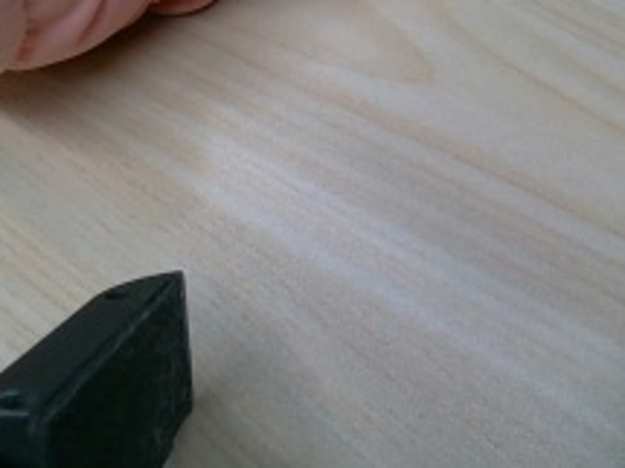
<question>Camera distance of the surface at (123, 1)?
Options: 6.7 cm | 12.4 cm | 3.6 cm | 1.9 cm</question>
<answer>12.4 cm</answer>
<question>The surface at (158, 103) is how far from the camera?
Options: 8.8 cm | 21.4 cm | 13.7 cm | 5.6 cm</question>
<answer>13.7 cm</answer>
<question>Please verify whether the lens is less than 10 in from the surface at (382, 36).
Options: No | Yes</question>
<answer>Yes</answer>
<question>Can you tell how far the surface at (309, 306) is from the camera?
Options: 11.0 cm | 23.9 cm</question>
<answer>11.0 cm</answer>
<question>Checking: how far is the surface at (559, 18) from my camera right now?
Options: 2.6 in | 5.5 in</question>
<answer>5.5 in</answer>
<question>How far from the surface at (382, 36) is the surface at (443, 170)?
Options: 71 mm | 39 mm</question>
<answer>39 mm</answer>
